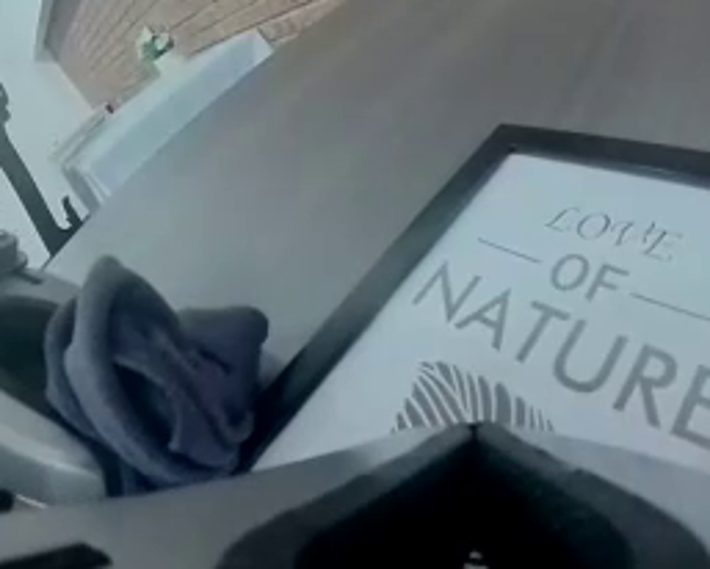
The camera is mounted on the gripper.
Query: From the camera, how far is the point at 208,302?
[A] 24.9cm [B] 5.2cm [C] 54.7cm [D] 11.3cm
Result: [A]
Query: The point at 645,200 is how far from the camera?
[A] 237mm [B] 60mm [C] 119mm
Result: [C]
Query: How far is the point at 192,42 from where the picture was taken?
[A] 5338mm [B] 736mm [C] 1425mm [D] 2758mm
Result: [C]
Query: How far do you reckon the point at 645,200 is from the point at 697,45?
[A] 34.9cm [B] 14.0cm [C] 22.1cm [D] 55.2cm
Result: [B]
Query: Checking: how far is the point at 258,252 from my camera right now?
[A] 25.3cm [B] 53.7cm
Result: [A]
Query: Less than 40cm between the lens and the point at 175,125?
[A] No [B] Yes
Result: [A]
